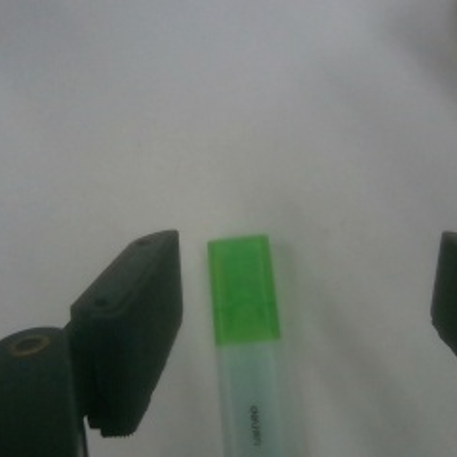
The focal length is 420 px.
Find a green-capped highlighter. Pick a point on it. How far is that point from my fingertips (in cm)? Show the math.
Where the fingertips would meet: at (302, 252), depth ≈ 11.2 cm
Green-capped highlighter: at (244, 294), depth ≈ 15.2 cm
Ahead = object depth - fingertip depth = 15.2 - 11.2 = 4.0 cm
Right of the fingertips ≈ -1.8 cm
Down from the fingertips ≈ 1.8 cm
Straight-line distance = sqrt(ahead^2 + right^2 + down^2) = sqrt(4.0^2 + (-1.8)^2 + 1.8^2) = 4.7 cm
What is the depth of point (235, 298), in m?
0.152
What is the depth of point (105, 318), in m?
0.065
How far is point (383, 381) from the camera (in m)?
0.158
